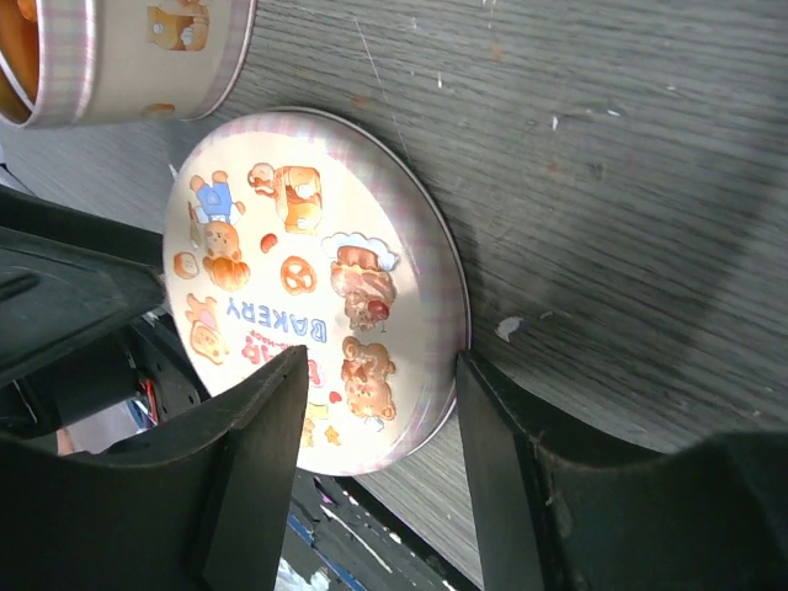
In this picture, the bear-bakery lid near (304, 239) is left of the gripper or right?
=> Left
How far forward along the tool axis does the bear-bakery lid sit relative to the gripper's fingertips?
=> 31 millimeters
